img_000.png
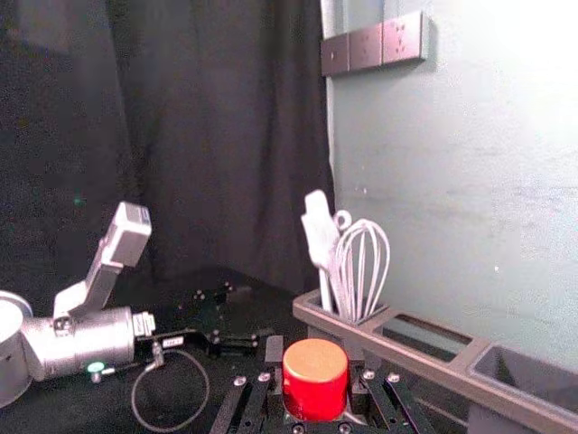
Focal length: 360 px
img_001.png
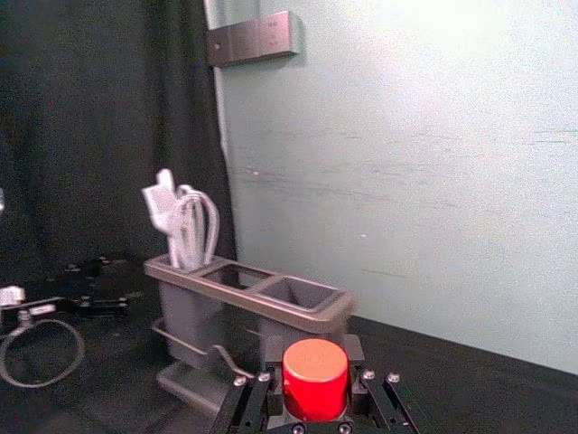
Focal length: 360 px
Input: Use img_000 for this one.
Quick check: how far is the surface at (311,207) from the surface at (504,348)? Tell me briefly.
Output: Straight line: 0.197 m.
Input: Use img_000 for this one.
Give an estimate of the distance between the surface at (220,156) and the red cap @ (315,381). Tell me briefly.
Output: The distance is about 0.770 m.
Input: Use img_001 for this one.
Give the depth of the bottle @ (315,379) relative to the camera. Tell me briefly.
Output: Looks like 0.131 m.
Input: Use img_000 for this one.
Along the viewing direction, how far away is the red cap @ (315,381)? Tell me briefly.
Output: Close to 0.130 m.
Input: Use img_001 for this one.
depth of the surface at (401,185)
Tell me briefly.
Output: Estimated at 0.790 m.
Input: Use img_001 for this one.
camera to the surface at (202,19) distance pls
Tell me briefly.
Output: 0.918 m from the camera.
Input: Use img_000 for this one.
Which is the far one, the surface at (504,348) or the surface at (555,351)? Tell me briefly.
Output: It's the surface at (555,351).
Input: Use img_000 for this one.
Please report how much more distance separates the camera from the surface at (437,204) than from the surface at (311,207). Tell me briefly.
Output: By about 0.441 m.
